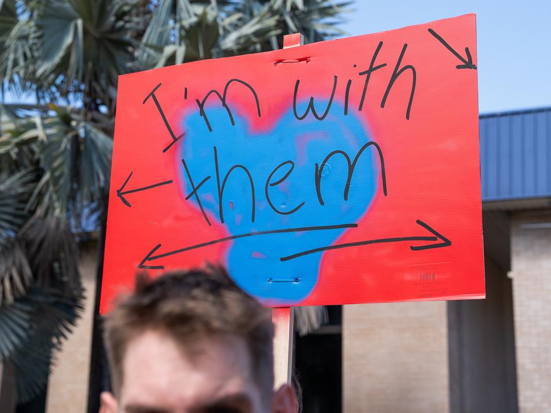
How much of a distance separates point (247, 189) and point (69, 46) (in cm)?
653

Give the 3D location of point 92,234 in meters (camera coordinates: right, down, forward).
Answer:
(-2.91, 0.45, 12.54)

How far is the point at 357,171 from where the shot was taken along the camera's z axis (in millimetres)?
2878

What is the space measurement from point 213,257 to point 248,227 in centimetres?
17

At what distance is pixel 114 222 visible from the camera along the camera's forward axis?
3155mm

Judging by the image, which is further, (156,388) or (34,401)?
(34,401)

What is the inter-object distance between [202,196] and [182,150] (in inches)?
9.7

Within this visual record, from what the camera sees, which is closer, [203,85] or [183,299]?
[183,299]

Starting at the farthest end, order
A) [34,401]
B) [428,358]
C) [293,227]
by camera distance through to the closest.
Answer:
1. [34,401]
2. [428,358]
3. [293,227]

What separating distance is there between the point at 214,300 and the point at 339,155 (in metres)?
1.82

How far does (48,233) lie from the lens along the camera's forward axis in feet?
32.1

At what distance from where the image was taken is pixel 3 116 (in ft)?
30.5

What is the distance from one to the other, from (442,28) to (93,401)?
7.28m

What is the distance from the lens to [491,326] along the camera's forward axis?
15.1 m

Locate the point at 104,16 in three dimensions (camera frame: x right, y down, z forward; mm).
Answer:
(-1915, -2128, 8854)

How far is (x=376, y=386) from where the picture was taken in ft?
37.3

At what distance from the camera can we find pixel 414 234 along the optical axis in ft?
8.96

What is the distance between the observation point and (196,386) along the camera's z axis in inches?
44.7

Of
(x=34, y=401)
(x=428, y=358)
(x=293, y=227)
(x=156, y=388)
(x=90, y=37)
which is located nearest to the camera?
(x=156, y=388)

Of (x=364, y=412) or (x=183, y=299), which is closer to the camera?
(x=183, y=299)

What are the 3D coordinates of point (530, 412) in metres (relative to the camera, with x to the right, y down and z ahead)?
(3.33, 2.70, 10.33)

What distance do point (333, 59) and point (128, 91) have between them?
0.92 m

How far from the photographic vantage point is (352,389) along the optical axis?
1151cm
